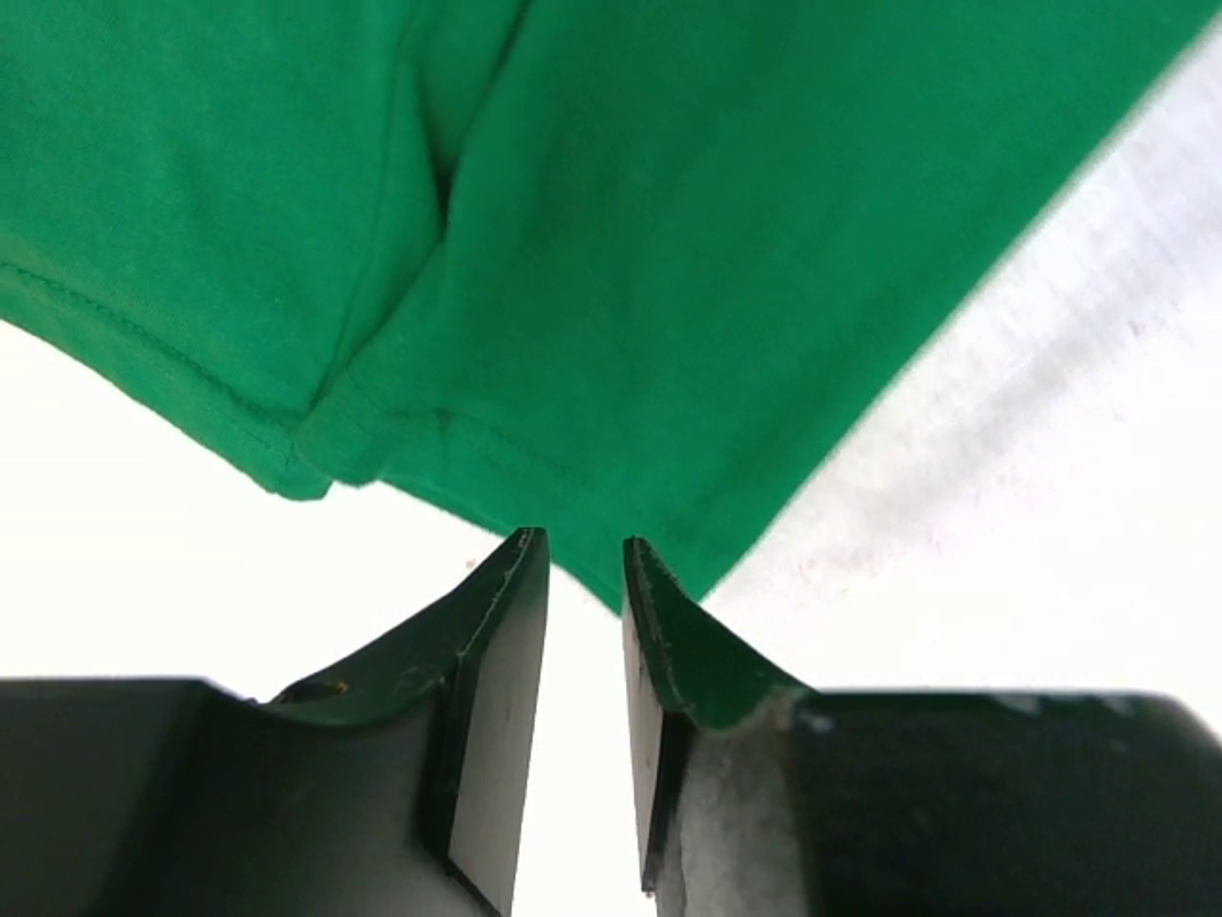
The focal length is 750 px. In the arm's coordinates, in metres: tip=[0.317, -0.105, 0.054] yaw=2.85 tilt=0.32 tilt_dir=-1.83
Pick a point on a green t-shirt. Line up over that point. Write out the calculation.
Green t-shirt: pixel (575, 268)
Spot straight below the gripper: (590, 449)
Error right in the picture: about -0.003 m
Error up in the picture: about 0.045 m
Picture right, in the arm's axes = (cos(yaw), sin(yaw)) = (cos(2.85), sin(2.85)) = (-0.958, 0.287)
Picture up, in the arm's axes = (-sin(yaw), cos(yaw)) = (-0.287, -0.958)
Move = error right * picture right + error up * picture up = -0.003 * (-0.958, 0.287) + 0.045 * (-0.287, -0.958) = (-0.010, -0.044) m
New position = tip + move = (0.317, -0.105) + (-0.010, -0.044) = (0.307, -0.149) m
Length of the move = sqrt((-0.010)^2 + (-0.044)^2) = 0.045 m
Lined up before the move (within 0.02 m)? 0.045 >= 0.02, so no
